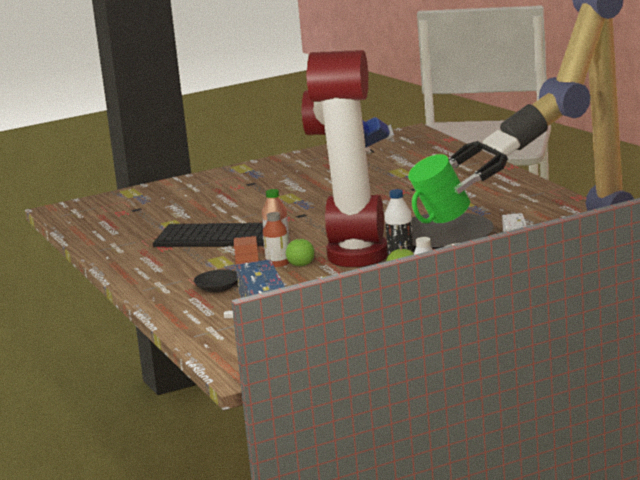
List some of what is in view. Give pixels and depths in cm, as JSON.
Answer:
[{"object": "mug", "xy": [437, 190], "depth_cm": 337.5}, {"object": "bottle", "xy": [398, 223], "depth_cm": 373.1}]

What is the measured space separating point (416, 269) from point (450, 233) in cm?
82.3

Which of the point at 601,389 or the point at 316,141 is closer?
the point at 601,389

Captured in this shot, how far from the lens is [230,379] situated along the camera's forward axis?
3.275 m

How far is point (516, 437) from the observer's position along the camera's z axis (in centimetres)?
332.6

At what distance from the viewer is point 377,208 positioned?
148.45 inches

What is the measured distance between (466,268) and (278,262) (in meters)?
0.759

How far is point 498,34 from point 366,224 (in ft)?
6.673

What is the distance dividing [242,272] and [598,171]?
0.794 meters

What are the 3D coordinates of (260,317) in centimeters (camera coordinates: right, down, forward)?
(-10.6, 13.8, 300.7)

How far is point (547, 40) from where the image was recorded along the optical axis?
717.7cm

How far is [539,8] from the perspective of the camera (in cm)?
556.7

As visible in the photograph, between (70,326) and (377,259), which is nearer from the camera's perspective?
(377,259)

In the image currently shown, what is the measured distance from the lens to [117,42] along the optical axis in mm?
4635

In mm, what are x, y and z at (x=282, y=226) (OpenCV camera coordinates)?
(-85, -30, 3816)

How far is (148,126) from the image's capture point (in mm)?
4742

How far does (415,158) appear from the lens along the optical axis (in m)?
4.512

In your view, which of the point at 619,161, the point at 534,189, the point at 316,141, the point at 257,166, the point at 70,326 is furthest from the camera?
the point at 316,141
